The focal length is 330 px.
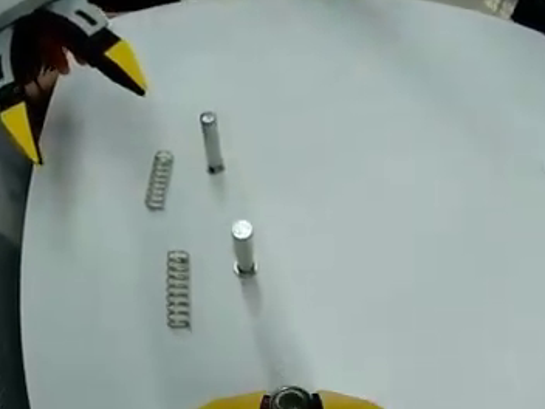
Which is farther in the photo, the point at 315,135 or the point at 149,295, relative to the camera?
the point at 315,135

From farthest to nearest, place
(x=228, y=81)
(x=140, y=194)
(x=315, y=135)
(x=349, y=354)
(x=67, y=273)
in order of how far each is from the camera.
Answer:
1. (x=228, y=81)
2. (x=315, y=135)
3. (x=140, y=194)
4. (x=67, y=273)
5. (x=349, y=354)

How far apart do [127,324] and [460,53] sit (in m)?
0.570

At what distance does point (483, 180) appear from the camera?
0.944ft

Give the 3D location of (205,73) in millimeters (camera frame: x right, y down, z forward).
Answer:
(-76, -153, 353)

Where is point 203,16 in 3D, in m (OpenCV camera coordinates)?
(-0.105, -0.295, 0.441)

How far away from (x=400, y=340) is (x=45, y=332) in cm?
26.4

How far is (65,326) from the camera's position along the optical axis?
196 mm

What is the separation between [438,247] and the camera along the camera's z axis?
0.242m

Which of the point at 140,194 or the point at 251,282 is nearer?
the point at 251,282

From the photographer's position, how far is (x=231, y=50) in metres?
0.382

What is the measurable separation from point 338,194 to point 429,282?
10.2 centimetres

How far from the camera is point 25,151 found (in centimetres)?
17.2

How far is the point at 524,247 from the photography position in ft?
0.810

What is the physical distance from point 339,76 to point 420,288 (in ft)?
0.833

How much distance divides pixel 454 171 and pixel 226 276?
9.38 inches

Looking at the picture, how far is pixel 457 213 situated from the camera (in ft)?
0.860

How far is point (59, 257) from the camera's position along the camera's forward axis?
0.227 metres

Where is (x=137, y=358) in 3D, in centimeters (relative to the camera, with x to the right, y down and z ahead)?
(-9.2, 10.0, 18.8)

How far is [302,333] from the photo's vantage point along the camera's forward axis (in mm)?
202

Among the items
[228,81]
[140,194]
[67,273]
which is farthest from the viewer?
[228,81]

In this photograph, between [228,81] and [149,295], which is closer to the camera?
[149,295]

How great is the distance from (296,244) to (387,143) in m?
0.145
